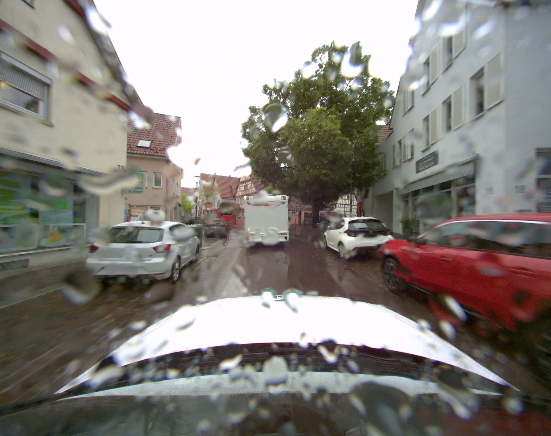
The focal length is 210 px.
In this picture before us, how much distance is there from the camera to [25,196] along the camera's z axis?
5.70 meters

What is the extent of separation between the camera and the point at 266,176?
17.1m

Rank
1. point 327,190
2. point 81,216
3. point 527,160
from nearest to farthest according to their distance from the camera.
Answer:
point 527,160 < point 81,216 < point 327,190

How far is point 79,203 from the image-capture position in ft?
25.8

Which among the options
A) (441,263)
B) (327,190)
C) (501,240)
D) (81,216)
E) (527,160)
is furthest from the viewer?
(327,190)

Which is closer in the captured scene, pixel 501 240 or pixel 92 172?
pixel 501 240

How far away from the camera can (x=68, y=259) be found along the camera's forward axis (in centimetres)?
635

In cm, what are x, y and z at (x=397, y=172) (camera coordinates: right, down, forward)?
(714, -263, 1245)

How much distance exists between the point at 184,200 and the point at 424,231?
143 feet

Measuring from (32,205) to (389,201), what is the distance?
62.8 ft

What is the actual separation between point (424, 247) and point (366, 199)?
15.5m

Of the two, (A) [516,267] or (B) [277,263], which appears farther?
(B) [277,263]

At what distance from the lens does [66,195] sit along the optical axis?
6775mm

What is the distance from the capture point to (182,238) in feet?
18.6

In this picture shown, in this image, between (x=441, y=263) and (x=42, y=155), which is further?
(x=42, y=155)

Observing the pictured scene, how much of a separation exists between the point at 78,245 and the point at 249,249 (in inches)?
238

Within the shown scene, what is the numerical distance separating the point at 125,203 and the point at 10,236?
335cm

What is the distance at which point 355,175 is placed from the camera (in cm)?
1329

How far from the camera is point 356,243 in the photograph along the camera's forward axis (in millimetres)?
6782

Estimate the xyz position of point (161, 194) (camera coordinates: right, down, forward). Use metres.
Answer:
(-10.06, -1.84, 17.60)

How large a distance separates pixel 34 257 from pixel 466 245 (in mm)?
9470

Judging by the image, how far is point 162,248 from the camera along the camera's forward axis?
4.57 m

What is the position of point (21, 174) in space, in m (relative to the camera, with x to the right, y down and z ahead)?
(-7.03, -1.13, 5.63)
